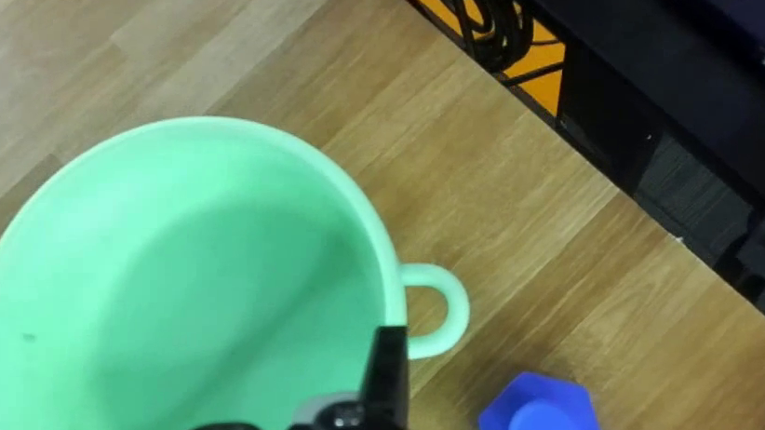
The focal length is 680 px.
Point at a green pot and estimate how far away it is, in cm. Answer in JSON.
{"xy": [199, 302], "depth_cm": 29.5}
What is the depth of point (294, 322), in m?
0.289
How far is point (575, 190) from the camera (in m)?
0.291
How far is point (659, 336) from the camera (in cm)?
27.4
